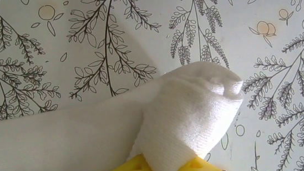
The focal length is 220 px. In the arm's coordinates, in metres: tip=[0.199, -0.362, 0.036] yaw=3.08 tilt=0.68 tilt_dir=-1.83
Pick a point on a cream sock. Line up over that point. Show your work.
Cream sock: pixel (192, 105)
Spot straight below the gripper: (158, 162)
Error right in the picture: about 0.008 m
Error up in the picture: about 0.025 m
Picture right, in the arm's axes = (cos(yaw), sin(yaw)) = (cos(3.08), sin(3.08)) = (-0.998, 0.062)
Picture up, in the arm's axes = (-sin(yaw), cos(yaw)) = (-0.062, -0.998)
Move = error right * picture right + error up * picture up = 0.008 * (-0.998, 0.062) + 0.025 * (-0.062, -0.998) = (-0.010, -0.024) m
New position = tip + move = (0.199, -0.362) + (-0.010, -0.024) = (0.189, -0.386) m
Distance to move = sqrt((-0.010)^2 + (-0.024)^2) = 0.026 m
Lined up before moving (within 0.02 m)? 0.026 >= 0.02, so no
